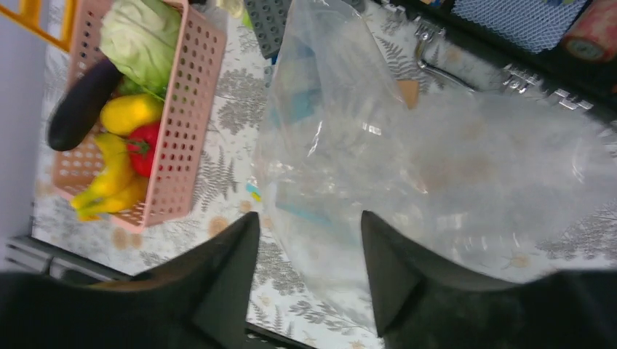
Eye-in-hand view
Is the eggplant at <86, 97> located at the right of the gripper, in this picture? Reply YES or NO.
NO
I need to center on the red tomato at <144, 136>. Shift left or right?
left
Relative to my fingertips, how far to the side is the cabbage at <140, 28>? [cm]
18.3 cm to the left
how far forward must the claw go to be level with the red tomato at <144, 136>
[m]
roughly 0.224 m
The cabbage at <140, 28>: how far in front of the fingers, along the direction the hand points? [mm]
roughly 255 mm
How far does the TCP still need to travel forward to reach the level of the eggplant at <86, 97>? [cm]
roughly 28.2 cm
